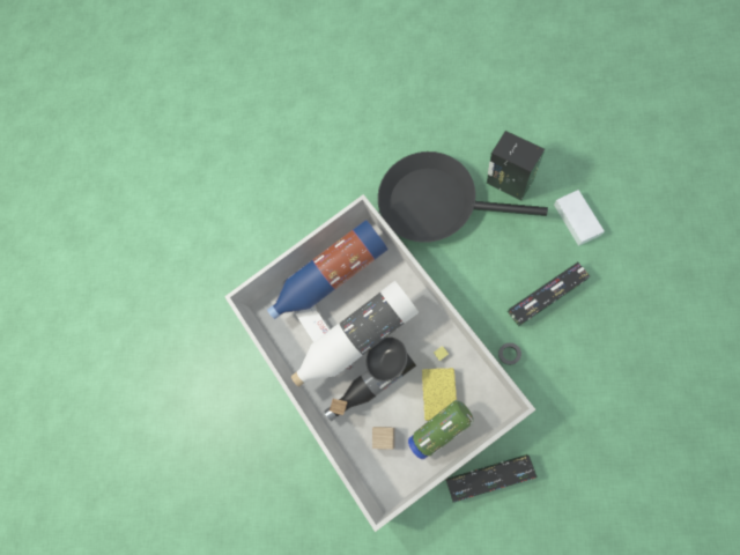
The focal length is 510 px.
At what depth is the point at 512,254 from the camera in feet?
4.007

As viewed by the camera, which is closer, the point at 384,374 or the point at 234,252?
the point at 384,374

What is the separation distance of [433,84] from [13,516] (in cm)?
152.6

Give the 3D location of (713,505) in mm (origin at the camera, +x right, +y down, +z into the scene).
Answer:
(698, 463, 1032)

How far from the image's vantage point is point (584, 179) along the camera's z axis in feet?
4.068

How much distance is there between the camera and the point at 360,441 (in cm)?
116.6

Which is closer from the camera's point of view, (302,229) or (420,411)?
(420,411)

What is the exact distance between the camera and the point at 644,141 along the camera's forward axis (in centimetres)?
124.0

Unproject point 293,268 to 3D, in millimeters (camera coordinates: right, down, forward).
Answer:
(-191, -22, 1265)

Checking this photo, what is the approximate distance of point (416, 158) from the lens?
4.221 feet

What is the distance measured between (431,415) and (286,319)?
42.3 cm

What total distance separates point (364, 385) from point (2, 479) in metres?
0.960

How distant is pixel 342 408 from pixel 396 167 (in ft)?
1.981

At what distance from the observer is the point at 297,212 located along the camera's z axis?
1.336 m

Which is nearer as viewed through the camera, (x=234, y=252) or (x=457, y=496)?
(x=457, y=496)

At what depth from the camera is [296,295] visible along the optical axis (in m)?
1.153

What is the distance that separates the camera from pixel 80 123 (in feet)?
4.980
